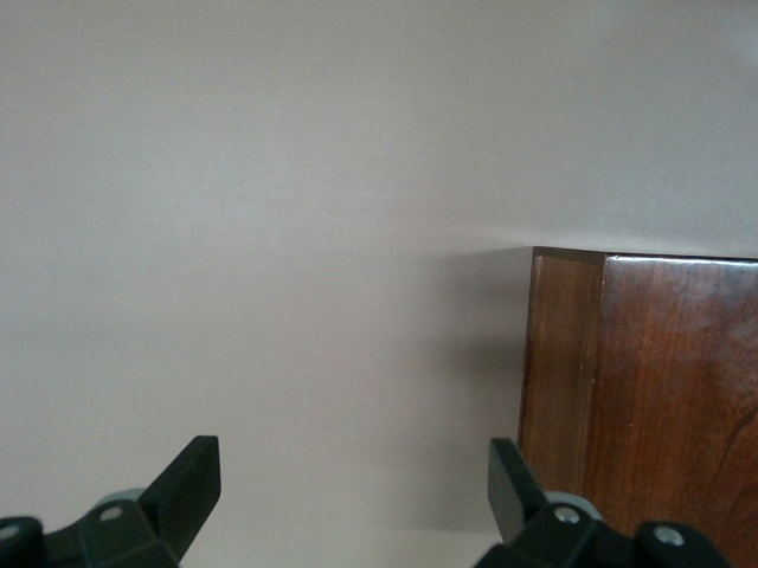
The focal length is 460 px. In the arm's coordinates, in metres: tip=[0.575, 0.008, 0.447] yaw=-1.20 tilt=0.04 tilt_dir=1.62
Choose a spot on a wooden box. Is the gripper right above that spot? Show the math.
Wooden box: at (663, 392)
Where the gripper would land: (388, 309)
Error right in the image ≈ 0.248 m
Error up in the image ≈ -0.052 m
Image right, in the arm's axes = (cos(yaw), sin(yaw)) = (cos(-1.20), sin(-1.20)) = (0.362, -0.932)
Image up, in the arm's axes = (-sin(yaw), cos(yaw)) = (0.932, 0.362)
Move = error right · image right + error up · image up = 0.248 · (0.362, -0.932) + (-0.052) · (0.932, 0.362) = (0.041, -0.250) m
Goal = tip + move = (0.575, 0.008) + (0.041, -0.250) = (0.616, -0.242) m
Length of the move = √(0.041² + (-0.250)²) = 0.253 m
Lined up (within 0.02 m)? 0.253 ≥ 0.02, so no
